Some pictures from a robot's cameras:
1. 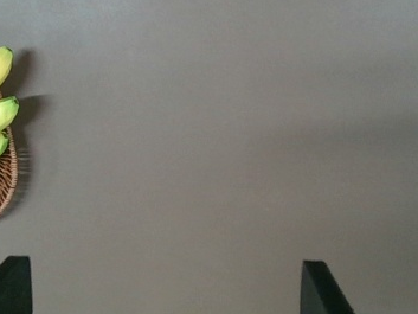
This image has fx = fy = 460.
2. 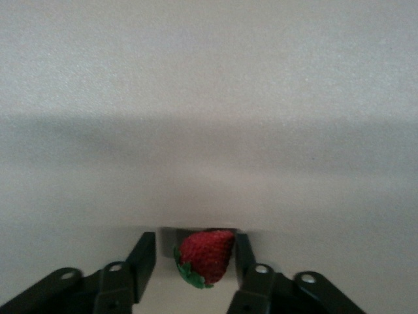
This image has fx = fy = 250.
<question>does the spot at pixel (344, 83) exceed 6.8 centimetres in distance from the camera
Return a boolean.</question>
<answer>true</answer>
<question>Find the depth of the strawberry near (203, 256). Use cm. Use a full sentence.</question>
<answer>The depth of the strawberry near (203, 256) is 13.9 centimetres.</answer>
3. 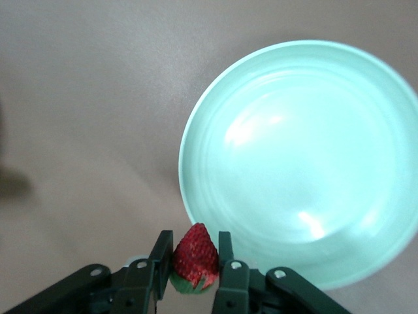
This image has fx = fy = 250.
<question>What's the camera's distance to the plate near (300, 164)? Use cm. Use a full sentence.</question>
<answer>The plate near (300, 164) appears at a camera distance of 22.1 centimetres.</answer>
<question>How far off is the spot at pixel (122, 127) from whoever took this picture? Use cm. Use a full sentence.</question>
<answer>The z-distance from the camera to the spot at pixel (122, 127) is 23.4 centimetres.</answer>
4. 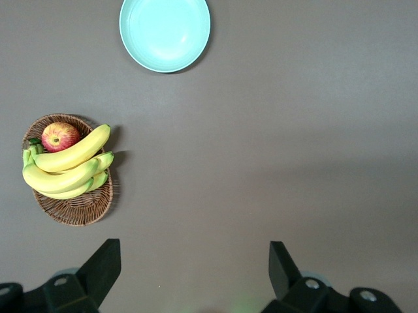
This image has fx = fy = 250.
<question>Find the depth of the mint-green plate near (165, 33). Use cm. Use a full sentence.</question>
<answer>In this image, the depth of the mint-green plate near (165, 33) is roughly 56.3 centimetres.</answer>
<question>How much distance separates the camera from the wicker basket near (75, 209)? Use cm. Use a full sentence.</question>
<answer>Relative to the camera, the wicker basket near (75, 209) sits at a depth of 64.7 centimetres.</answer>
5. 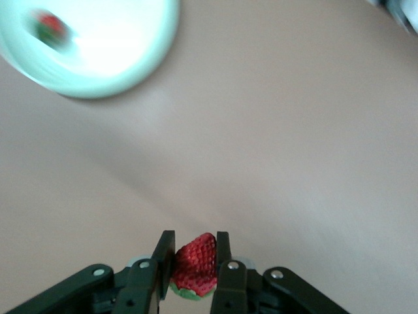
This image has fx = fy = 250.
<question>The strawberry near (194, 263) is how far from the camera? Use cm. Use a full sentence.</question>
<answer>The camera's distance to the strawberry near (194, 263) comes out to 14.1 centimetres.</answer>
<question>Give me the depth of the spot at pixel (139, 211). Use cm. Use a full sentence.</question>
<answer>The estimated depth of the spot at pixel (139, 211) from the camera is 29.9 centimetres.</answer>
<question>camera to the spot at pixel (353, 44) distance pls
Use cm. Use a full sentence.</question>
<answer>Looking through the camera, the spot at pixel (353, 44) is about 28.9 centimetres away.</answer>
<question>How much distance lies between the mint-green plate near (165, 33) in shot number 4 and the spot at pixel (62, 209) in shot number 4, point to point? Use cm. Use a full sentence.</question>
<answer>The distance from the mint-green plate near (165, 33) in shot number 4 to the spot at pixel (62, 209) in shot number 4 is 50.0 centimetres.</answer>
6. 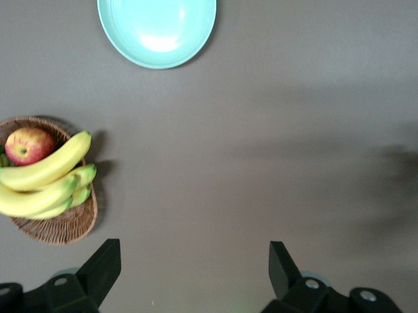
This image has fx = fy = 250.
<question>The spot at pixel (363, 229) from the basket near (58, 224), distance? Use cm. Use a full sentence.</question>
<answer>The basket near (58, 224) lies at a distance from the spot at pixel (363, 229) of about 67.8 centimetres.</answer>
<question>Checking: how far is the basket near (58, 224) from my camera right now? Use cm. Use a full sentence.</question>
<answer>The basket near (58, 224) is at a depth of 56.3 centimetres.</answer>
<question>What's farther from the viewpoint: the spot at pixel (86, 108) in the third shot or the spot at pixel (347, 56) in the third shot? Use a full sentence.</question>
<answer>Of the spot at pixel (86, 108) in the third shot and the spot at pixel (347, 56) in the third shot, the more distant from the viewpoint is the spot at pixel (86, 108) in the third shot.</answer>
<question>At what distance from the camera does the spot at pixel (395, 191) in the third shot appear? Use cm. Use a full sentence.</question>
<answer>The scene depth at the spot at pixel (395, 191) in the third shot is 21.0 centimetres.</answer>
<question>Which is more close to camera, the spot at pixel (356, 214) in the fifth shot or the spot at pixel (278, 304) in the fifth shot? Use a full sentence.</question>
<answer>Of the two, the spot at pixel (356, 214) in the fifth shot and the spot at pixel (278, 304) in the fifth shot, the one nearest the camera is the spot at pixel (278, 304) in the fifth shot.</answer>
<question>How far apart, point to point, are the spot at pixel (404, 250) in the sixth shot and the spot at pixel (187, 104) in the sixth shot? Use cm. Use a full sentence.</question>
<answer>The real-world distance between the spot at pixel (404, 250) in the sixth shot and the spot at pixel (187, 104) in the sixth shot is approximately 57.8 centimetres.</answer>
